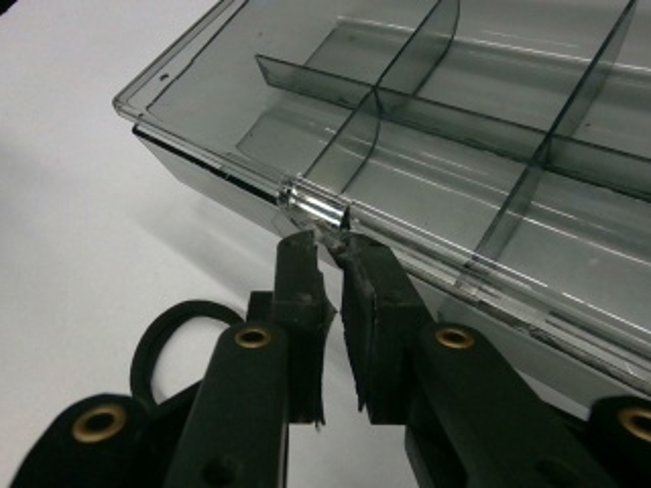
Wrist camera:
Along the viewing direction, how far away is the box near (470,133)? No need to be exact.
16 centimeters

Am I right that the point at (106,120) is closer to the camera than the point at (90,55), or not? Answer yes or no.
yes

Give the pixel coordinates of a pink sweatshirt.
no pink sweatshirt visible

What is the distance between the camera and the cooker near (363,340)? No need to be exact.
not in this picture

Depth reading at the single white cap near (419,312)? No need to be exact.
no single white cap in this image

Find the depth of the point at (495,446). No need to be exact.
5 centimeters

